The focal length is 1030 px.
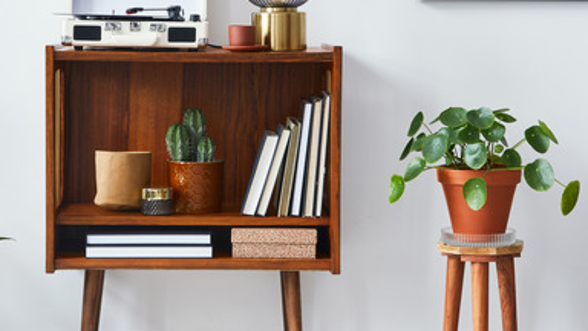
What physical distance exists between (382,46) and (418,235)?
526 millimetres

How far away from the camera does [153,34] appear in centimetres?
244

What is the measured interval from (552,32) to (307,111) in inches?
31.0

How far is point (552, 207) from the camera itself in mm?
2911

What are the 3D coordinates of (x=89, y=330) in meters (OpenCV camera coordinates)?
(-0.51, 0.41, 2.53)

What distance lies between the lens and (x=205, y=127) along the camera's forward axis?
270 cm

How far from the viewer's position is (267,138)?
2.54 m

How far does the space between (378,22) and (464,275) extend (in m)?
0.71

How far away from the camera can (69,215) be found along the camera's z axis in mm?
2473

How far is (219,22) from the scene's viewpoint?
2.77 meters

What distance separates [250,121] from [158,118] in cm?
25

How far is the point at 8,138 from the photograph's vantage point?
2.75 meters

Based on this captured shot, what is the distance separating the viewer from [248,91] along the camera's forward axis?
2.76 metres

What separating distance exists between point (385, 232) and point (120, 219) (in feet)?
2.56

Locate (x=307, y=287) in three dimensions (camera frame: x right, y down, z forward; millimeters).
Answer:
(33, 333, 2866)

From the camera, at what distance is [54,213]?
7.90 feet

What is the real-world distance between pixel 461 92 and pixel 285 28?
2.01 ft

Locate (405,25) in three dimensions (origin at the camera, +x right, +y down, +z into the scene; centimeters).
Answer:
(30, -38, 282)
